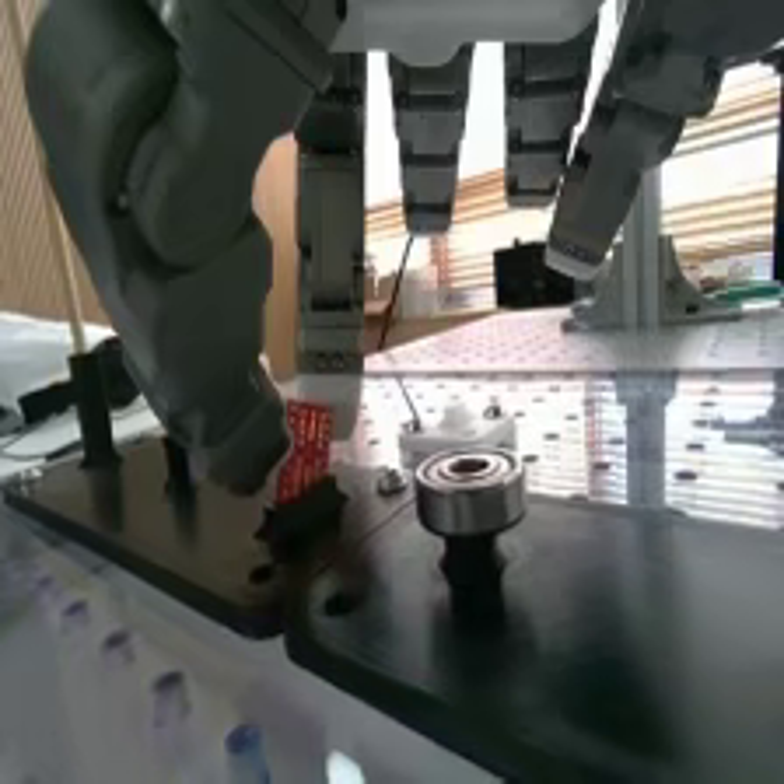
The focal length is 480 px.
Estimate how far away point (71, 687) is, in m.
0.100
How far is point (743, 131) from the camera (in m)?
2.074
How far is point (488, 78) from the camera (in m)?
2.896
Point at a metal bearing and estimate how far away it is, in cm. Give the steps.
Position in the image: (467, 491)
Edge pixels: (418, 491), (523, 491)
Span in the image = 523 - 418 = 105 px
Actual span: about 2.2 cm
Depth = focal length * actual span / span in the image = 480 * 2.2 / 105 = 10.1 cm
